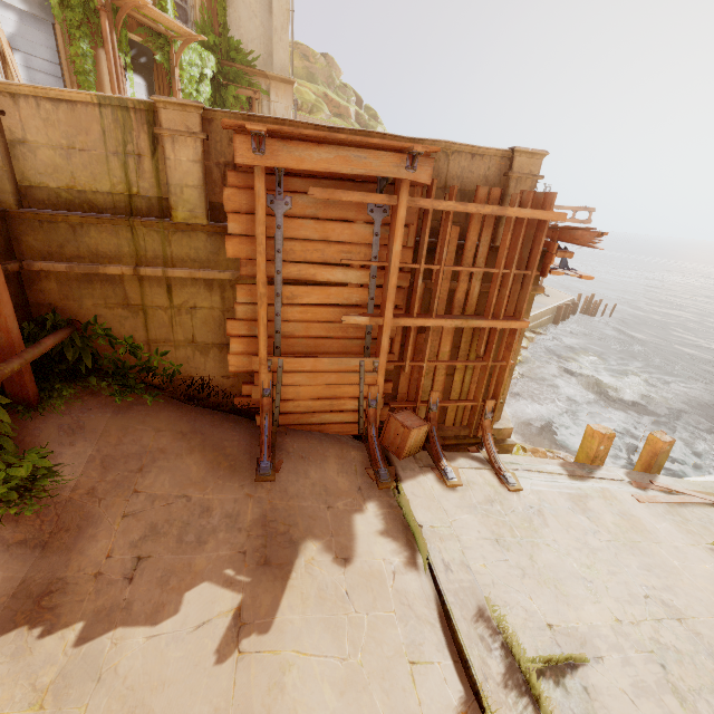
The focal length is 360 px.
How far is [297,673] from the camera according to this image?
320cm

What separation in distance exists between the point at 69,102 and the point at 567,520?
9499 millimetres

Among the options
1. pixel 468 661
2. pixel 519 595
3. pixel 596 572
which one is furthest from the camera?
pixel 596 572

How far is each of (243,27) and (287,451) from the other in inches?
646

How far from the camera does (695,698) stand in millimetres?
3854

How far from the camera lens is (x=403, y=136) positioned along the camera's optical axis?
5.34 metres

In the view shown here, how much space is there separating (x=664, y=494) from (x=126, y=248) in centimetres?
1150

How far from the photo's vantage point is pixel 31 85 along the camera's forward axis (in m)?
4.35

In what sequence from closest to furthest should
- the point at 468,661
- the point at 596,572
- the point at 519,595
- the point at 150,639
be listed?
the point at 150,639
the point at 468,661
the point at 519,595
the point at 596,572

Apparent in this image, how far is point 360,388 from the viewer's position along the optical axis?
636 centimetres

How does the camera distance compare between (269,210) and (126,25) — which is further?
(126,25)

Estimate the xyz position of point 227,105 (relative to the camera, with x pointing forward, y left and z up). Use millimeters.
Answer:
(14062, 5120, 9910)

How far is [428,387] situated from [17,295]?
21.9 feet

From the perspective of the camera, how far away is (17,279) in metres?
4.98

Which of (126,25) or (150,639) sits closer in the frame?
(150,639)

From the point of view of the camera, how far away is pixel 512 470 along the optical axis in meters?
7.04

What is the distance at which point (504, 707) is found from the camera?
331cm

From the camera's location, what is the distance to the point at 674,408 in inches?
668

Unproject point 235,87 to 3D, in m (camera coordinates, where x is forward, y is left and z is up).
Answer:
(13.95, 4.73, 10.52)

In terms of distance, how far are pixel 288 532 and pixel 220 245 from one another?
4172 mm

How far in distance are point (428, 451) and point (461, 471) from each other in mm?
673

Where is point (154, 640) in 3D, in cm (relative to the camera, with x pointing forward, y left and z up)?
(328, 186, -261)

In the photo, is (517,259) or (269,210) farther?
(517,259)
